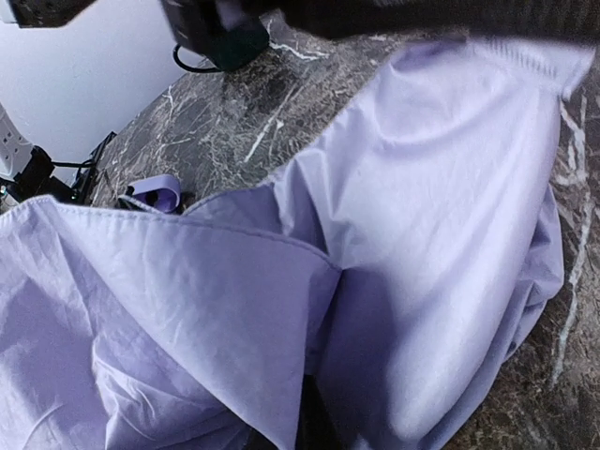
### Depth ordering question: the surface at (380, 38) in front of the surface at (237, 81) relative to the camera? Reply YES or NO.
YES

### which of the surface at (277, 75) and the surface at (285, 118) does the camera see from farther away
The surface at (277, 75)

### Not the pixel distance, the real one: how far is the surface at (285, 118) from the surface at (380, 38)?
About 11.7 centimetres

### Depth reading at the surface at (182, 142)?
About 34.3 centimetres

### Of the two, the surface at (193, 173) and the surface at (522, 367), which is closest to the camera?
The surface at (522, 367)

